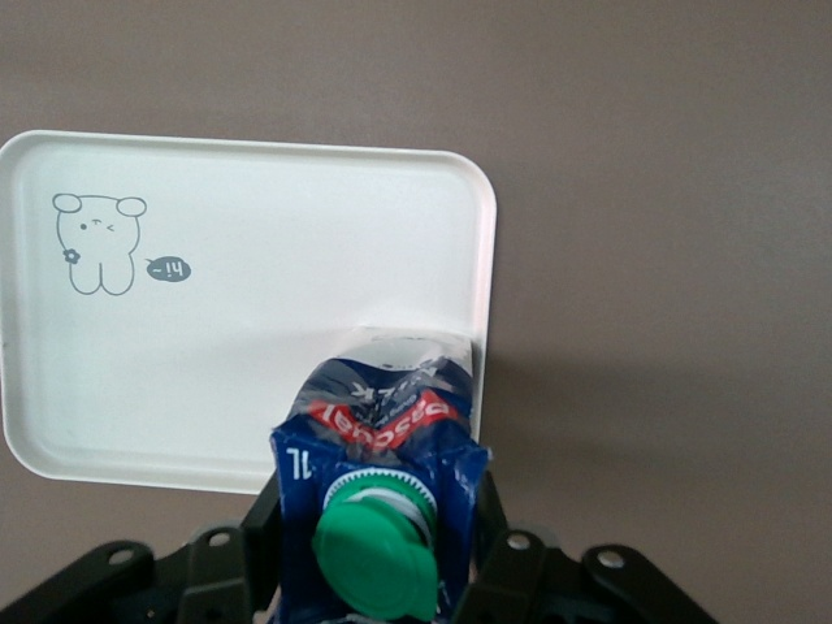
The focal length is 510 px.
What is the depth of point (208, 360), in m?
0.320
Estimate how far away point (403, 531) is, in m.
0.121
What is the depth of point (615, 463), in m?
0.326
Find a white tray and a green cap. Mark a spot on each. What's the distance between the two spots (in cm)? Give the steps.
White tray: at (151, 380), depth ≈ 32.2 cm
Green cap: at (377, 527), depth ≈ 12.0 cm
Difference in the image plane ≈ 16.3 cm
Depth difference = 32.2 - 12.0 = 20.2 cm
Straight-line distance = √(difference in the image plane² + depth difference²) = √(16.3² + 20.2²) = 26.0 cm
